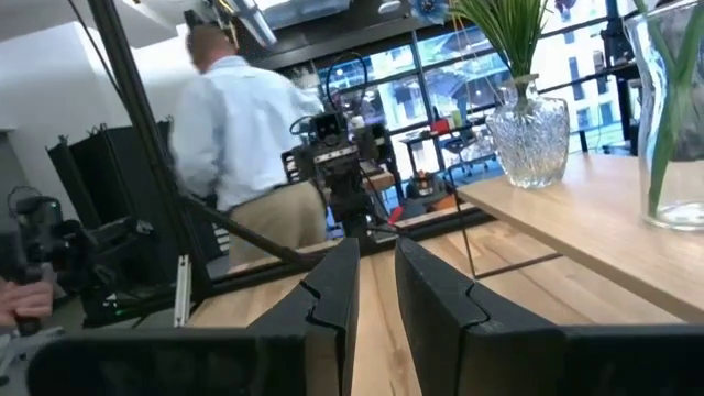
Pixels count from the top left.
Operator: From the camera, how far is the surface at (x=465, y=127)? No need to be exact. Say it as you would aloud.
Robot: four hundred sixty-eight centimetres
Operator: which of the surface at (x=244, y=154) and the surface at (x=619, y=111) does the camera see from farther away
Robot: the surface at (x=619, y=111)
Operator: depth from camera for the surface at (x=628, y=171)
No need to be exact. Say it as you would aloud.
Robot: thirty-eight centimetres
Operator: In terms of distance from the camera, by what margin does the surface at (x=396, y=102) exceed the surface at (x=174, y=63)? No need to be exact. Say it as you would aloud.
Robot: ninety-five centimetres
